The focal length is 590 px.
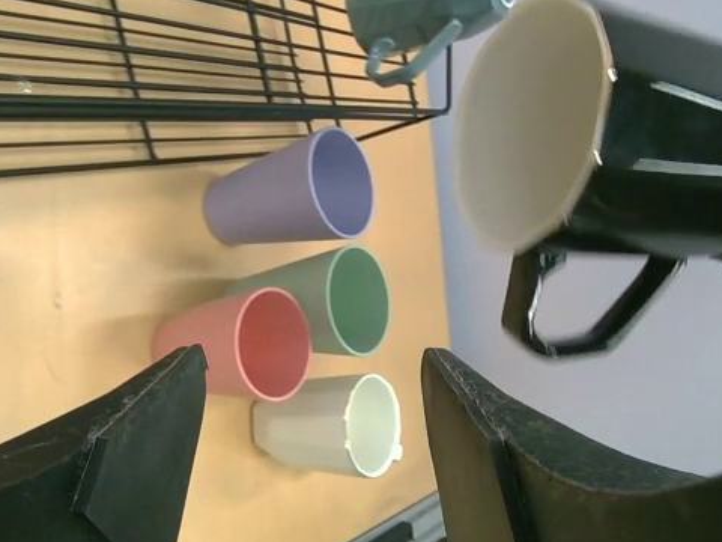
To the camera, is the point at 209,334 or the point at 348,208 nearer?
the point at 209,334

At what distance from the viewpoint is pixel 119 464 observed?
88 mm

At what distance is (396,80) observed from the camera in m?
0.463

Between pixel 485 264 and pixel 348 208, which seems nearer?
pixel 348 208

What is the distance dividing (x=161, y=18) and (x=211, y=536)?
16.79 inches

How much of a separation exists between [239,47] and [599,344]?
18.23 inches

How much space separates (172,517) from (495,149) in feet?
0.520

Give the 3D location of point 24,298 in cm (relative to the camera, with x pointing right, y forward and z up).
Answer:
(-21.3, 36.2, -1.7)

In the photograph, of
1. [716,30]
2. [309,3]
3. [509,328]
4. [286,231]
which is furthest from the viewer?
[716,30]

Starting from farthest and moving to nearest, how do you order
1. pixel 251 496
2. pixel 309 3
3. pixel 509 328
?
pixel 309 3 → pixel 251 496 → pixel 509 328

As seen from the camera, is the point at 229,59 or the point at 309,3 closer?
the point at 229,59

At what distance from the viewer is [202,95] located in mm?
514

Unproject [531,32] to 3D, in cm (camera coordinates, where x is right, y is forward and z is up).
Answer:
(5.5, 19.5, 7.7)

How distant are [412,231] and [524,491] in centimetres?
75.3

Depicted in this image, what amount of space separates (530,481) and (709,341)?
771 mm

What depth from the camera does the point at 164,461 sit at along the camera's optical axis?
110 mm

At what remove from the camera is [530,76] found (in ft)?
0.641

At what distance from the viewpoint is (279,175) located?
17.38 inches

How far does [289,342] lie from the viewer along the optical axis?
43.7cm

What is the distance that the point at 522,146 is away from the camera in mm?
198

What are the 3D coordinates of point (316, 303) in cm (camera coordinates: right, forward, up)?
(-3.2, 42.7, -2.4)

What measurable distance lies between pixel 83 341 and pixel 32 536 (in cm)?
36.4

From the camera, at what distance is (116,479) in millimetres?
86
